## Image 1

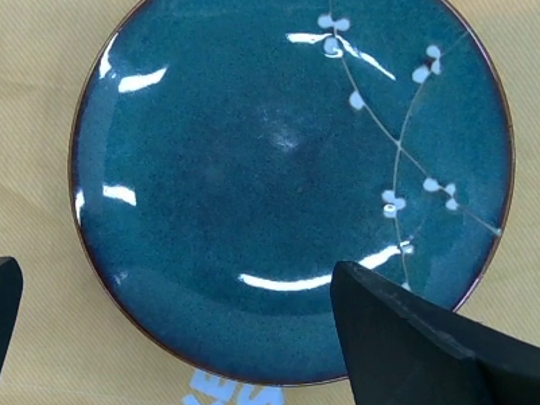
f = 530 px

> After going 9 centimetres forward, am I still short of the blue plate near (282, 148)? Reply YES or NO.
YES
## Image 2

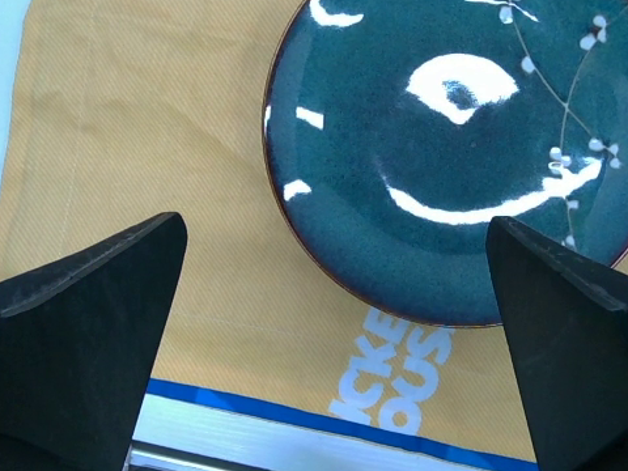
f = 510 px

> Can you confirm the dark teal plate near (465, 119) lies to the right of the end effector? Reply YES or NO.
YES
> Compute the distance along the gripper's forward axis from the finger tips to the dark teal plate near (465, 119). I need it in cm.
12.0
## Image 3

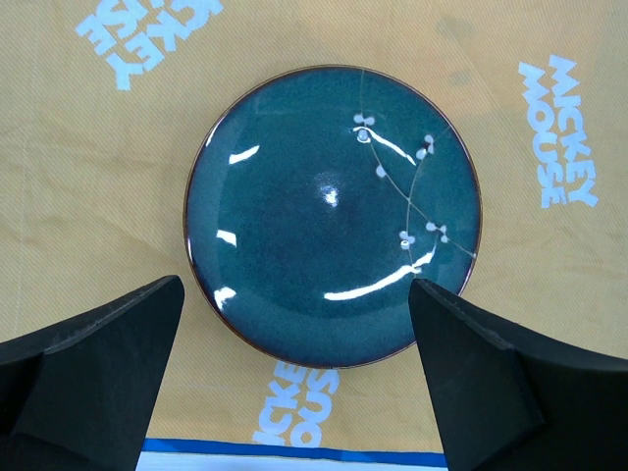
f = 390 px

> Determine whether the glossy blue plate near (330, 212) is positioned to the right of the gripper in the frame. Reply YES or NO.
YES
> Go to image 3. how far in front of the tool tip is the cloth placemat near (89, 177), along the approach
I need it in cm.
12.2
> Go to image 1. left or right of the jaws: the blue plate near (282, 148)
right
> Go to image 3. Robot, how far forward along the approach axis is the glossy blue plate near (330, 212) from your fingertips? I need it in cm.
11.8
